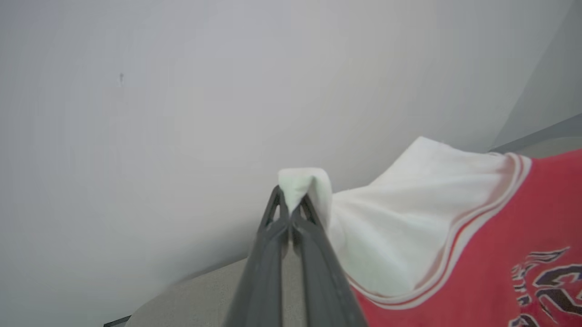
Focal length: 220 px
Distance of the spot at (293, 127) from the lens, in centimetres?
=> 36 centimetres
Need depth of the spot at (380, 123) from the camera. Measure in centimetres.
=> 39 centimetres
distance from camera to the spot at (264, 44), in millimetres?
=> 270 millimetres
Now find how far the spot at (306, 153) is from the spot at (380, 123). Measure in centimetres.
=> 14 centimetres
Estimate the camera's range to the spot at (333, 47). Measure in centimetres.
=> 29 centimetres
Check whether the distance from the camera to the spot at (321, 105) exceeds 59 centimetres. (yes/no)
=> no
